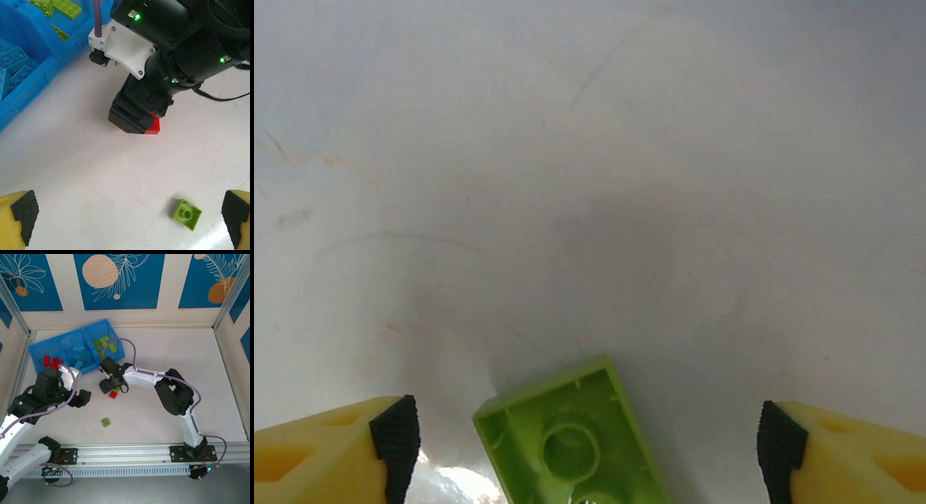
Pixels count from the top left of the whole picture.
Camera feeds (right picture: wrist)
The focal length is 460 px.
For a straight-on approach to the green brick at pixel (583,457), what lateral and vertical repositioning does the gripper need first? Left 1 mm / down 12 mm.
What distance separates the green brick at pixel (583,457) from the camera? 101 mm.
